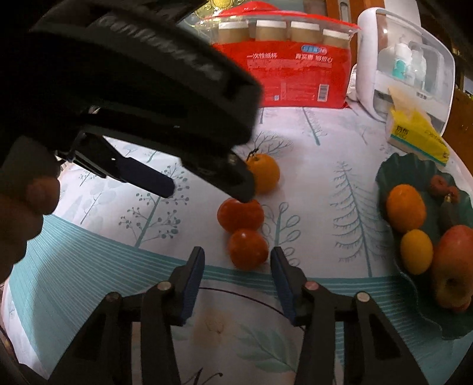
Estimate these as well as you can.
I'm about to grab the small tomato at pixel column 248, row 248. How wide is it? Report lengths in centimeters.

Around 3 cm across.

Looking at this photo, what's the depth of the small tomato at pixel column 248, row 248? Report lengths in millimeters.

Close to 115 mm.

